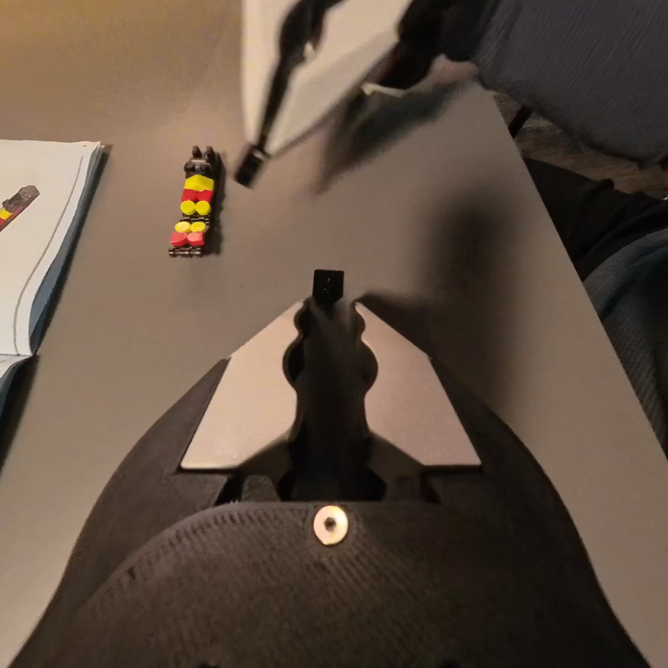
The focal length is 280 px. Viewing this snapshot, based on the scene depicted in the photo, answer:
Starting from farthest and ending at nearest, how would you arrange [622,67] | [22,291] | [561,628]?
[622,67] > [22,291] > [561,628]

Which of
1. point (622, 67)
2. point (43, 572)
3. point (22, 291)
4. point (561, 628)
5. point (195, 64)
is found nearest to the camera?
point (561, 628)

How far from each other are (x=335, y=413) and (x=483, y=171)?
18.7 centimetres

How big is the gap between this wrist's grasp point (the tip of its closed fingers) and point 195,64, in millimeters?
215

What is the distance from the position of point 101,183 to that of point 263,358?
17.3cm

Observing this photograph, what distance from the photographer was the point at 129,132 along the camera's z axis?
184 mm

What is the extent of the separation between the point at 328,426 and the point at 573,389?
0.131m

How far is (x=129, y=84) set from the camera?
0.196 meters

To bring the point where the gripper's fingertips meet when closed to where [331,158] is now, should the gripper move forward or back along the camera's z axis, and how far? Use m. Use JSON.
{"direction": "forward", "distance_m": 0.034}

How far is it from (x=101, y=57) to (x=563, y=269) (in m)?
0.348

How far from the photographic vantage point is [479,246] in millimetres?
172

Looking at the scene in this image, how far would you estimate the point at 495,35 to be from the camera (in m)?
0.175

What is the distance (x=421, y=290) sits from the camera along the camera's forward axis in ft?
0.530

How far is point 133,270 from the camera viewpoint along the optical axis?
155 mm

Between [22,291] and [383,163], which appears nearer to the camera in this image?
[22,291]

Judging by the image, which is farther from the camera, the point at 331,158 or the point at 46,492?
the point at 331,158

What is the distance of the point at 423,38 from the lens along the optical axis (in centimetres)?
13.1

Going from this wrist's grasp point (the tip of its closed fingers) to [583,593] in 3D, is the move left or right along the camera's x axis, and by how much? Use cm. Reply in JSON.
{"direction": "right", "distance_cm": 4.0}

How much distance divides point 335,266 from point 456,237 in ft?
0.257

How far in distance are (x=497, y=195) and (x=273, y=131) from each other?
151 millimetres

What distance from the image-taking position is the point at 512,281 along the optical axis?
16.6 centimetres

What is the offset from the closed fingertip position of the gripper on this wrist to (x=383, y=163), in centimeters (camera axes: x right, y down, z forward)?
(3.3, -9.9, 3.5)

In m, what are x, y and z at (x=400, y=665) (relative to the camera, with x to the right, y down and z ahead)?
(0.009, 0.043, 0.037)

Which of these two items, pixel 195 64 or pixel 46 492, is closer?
pixel 46 492

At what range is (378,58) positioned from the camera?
10.9cm

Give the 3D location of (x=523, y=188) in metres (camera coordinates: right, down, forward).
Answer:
(0.126, -0.097, 0.187)

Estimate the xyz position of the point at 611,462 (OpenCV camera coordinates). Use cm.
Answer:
(13.7, 6.3, 13.9)
